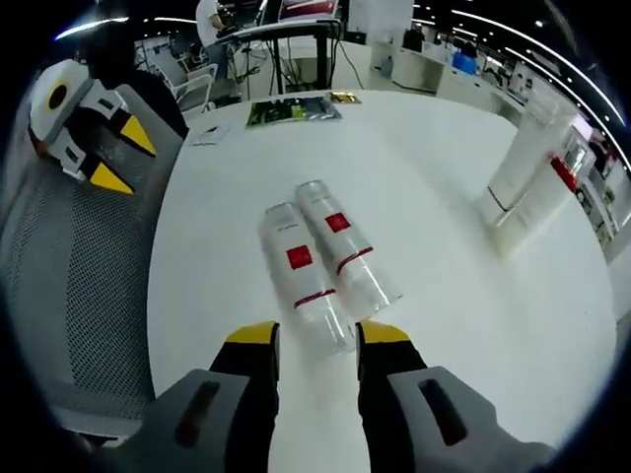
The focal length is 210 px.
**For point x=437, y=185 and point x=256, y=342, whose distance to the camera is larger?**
point x=437, y=185

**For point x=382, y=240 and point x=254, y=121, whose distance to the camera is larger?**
point x=254, y=121

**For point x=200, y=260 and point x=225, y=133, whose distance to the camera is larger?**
point x=225, y=133

